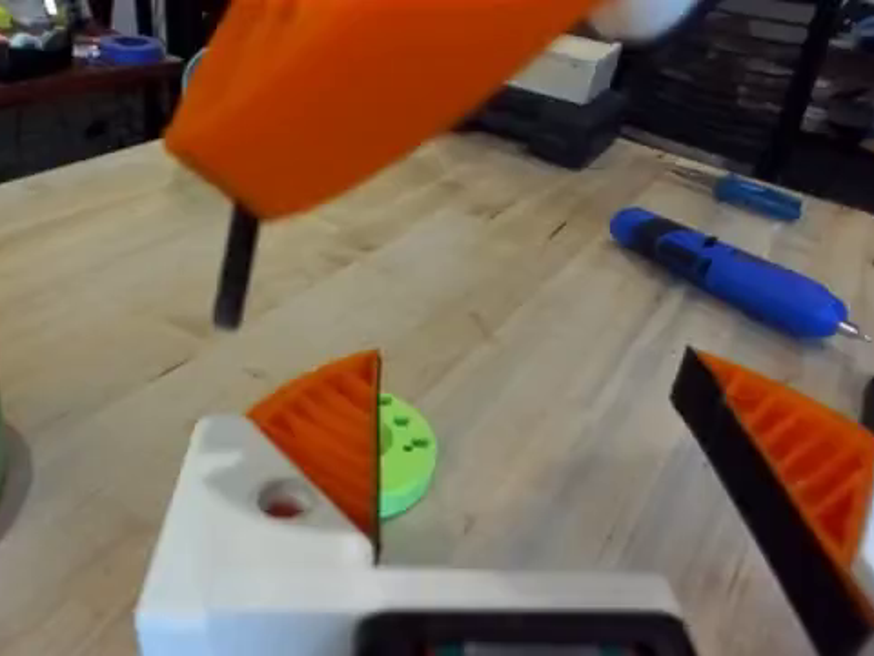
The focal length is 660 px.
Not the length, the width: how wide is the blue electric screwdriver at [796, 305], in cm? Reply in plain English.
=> 4.2 centimetres
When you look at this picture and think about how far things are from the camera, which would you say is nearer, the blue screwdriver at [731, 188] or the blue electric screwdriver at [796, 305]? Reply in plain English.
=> Pretty sure it's the blue electric screwdriver.
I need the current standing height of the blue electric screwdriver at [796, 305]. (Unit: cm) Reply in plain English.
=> It stands 4.0 centimetres high.
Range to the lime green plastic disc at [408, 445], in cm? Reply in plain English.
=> The lime green plastic disc at [408, 445] sits about 36.9 centimetres away.
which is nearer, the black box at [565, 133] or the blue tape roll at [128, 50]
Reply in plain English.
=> Should be the black box.
